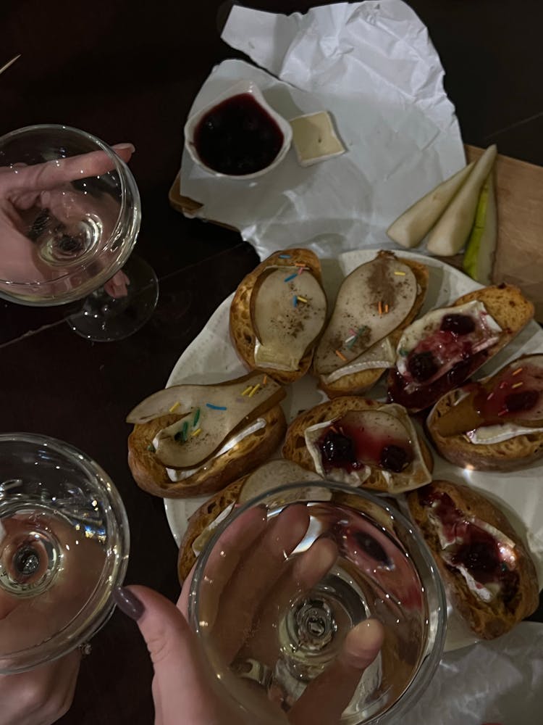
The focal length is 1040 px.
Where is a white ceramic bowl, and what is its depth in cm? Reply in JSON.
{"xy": [219, 100], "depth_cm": 66.8}
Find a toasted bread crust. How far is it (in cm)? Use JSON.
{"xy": [208, 472], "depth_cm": 61.6}
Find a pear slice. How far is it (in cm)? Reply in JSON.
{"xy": [205, 416], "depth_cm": 62.4}
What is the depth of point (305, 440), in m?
0.611
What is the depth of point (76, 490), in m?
0.565
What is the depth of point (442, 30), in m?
0.716
